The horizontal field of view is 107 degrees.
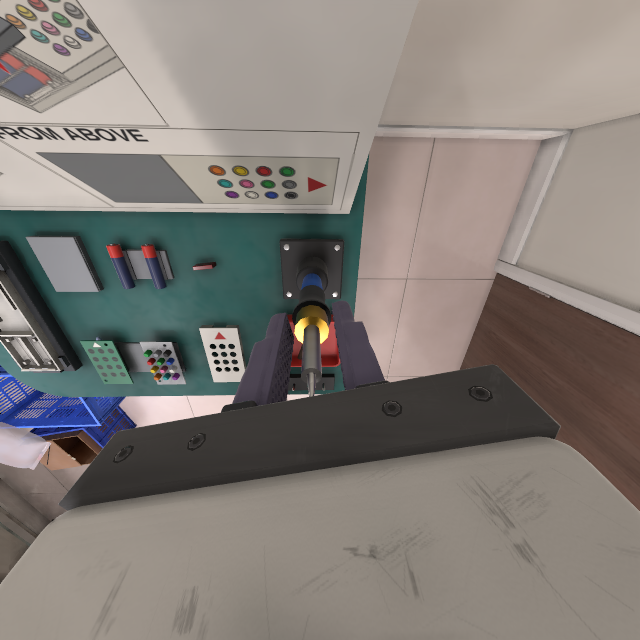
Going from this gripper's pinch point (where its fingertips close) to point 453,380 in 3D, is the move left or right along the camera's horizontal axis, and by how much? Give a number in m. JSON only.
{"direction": "right", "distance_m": 0.039}

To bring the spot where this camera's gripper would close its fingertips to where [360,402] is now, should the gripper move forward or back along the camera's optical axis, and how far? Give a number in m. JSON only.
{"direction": "back", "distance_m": 0.092}

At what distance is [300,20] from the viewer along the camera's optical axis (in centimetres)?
8.1

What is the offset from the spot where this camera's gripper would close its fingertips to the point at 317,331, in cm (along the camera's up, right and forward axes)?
(-0.6, 0.4, -1.8)

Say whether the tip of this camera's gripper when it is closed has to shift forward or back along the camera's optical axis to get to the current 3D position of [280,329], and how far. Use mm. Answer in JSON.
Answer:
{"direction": "back", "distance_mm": 22}

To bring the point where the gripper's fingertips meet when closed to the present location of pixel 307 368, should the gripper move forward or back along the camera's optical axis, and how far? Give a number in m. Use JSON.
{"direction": "back", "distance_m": 0.047}

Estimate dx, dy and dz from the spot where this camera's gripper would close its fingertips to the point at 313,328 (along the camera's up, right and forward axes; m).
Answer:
(-0.004, 0.001, -0.017)

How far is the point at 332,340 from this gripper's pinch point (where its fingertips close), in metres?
0.143

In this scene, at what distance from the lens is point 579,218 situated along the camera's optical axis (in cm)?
75.0

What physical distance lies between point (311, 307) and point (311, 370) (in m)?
0.051

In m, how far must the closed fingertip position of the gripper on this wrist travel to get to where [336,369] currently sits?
0.182

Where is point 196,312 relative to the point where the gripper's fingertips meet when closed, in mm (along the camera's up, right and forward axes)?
(9, -138, 120)

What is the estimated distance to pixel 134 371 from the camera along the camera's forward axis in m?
0.308

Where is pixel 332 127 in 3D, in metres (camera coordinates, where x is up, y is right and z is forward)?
(0.102, 0.007, 0.125)

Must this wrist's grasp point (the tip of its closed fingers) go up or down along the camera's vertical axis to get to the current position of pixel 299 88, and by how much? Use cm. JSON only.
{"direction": "up", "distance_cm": 10.3}

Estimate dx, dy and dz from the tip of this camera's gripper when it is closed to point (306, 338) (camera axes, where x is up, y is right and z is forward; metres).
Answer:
(-0.010, -0.002, -0.025)

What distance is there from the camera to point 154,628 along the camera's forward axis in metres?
0.033

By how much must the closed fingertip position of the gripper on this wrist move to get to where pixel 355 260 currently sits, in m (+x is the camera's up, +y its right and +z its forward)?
(0.063, 0.043, 0.096)
